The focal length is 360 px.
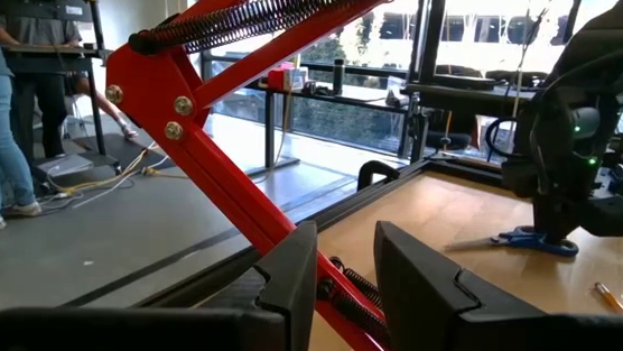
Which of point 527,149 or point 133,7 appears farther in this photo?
point 133,7

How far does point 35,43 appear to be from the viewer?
7.536 ft

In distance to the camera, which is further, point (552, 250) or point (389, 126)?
point (389, 126)

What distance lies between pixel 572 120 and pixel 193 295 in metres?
0.43

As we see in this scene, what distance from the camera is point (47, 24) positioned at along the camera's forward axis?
7.584 feet

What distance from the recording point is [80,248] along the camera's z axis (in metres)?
1.94

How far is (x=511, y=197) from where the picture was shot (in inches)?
26.79

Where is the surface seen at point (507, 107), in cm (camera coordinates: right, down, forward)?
(53.2, -18.6, 97.8)

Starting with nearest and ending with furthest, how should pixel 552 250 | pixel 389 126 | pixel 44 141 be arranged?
pixel 552 250
pixel 44 141
pixel 389 126

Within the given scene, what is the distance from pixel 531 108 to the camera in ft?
1.39

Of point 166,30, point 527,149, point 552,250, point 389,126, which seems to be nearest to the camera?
point 166,30

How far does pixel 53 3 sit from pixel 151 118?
295.9 centimetres

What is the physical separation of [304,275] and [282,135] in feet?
12.03

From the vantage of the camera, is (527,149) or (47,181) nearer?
(527,149)

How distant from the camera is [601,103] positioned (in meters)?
0.40

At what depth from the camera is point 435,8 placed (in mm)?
1100

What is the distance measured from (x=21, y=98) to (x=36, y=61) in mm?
319

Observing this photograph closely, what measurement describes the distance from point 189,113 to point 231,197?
0.04m

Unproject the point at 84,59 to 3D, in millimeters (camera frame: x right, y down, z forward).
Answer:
(-1582, -805, 2513)

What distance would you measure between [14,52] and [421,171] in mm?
2653

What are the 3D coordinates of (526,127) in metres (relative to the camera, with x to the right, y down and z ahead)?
(0.259, -0.058, 0.433)

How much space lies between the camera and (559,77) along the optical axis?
0.42 m

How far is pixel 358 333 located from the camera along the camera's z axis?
0.17 meters
